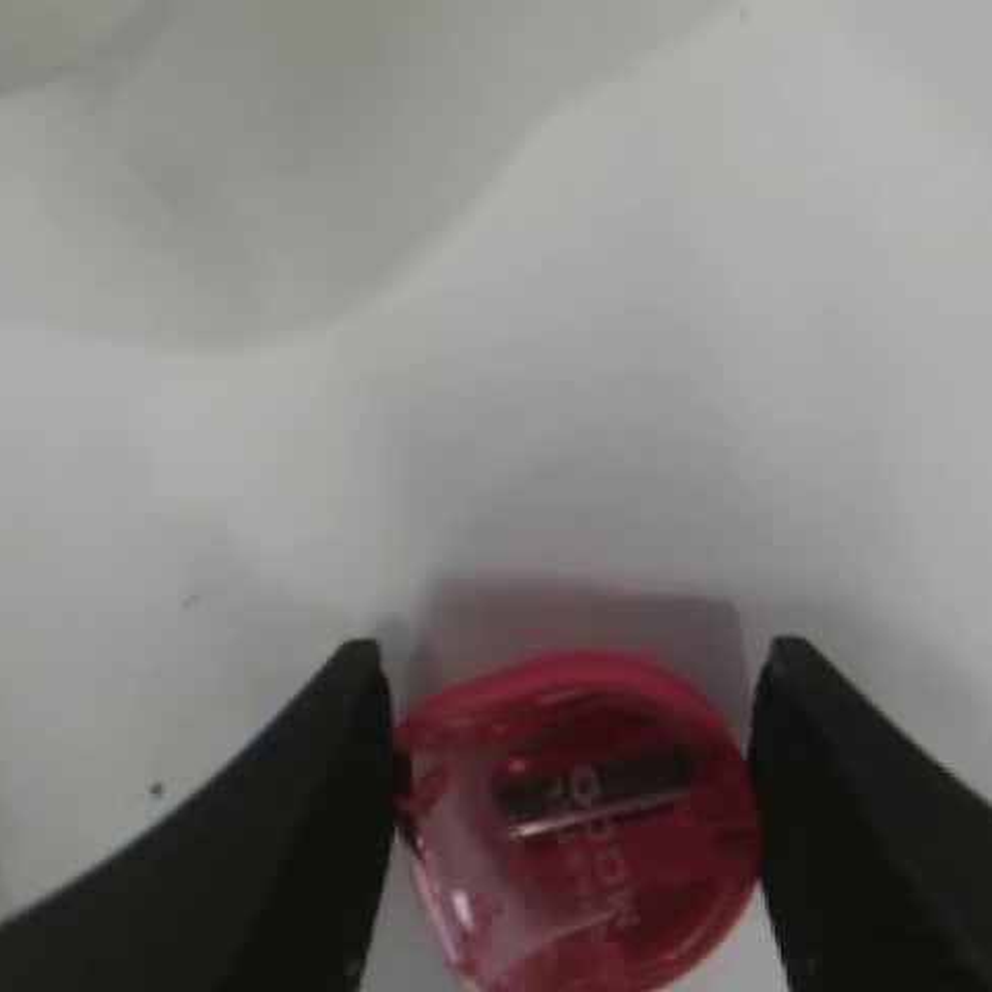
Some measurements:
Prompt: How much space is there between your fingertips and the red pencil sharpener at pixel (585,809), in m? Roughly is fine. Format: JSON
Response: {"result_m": 0.02}

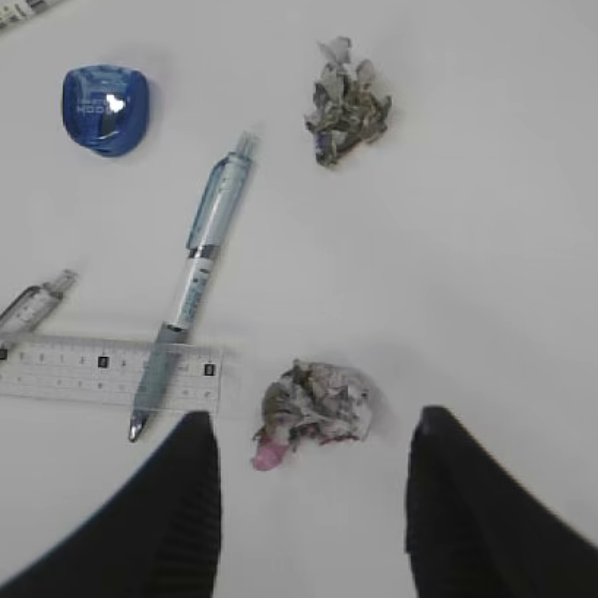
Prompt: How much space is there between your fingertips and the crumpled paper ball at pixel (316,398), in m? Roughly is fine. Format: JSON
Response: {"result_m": 0.18}

